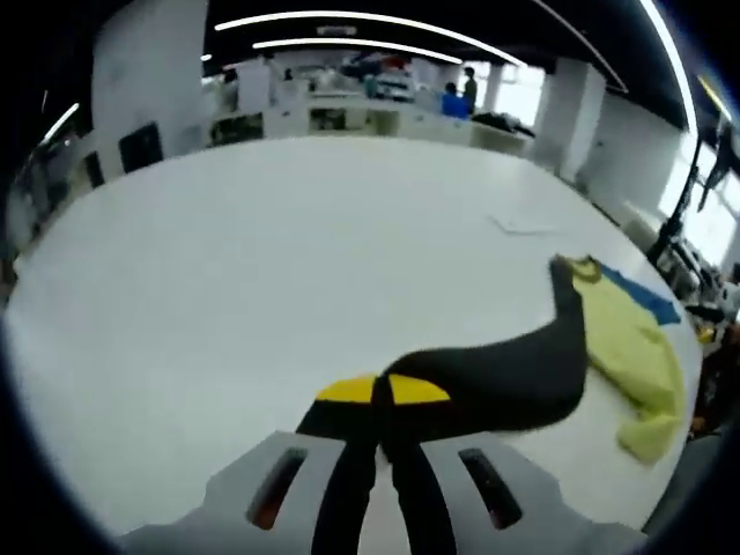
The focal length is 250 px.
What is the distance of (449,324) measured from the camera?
233mm

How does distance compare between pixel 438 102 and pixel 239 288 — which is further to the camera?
pixel 438 102

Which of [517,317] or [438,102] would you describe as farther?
[438,102]

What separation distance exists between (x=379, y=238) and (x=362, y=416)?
26.6cm

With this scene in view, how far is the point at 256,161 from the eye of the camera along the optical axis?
0.527m

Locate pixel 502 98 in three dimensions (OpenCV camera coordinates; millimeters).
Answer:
(2799, -3934, 4053)

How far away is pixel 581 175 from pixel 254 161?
4241 mm

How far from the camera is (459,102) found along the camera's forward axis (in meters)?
1.982

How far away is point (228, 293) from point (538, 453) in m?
0.341

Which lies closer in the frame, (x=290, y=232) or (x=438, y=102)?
(x=290, y=232)

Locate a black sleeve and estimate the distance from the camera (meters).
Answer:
[509, 376], 0.172 meters

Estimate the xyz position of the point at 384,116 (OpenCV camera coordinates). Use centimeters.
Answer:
(4.8, -161.0, 219.0)

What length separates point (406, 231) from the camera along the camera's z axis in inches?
13.56

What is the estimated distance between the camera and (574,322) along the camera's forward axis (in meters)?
0.232

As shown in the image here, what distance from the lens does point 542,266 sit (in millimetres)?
327

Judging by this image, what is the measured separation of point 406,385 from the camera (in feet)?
0.327

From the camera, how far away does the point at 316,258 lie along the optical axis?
0.283 m

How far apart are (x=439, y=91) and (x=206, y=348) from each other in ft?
9.498
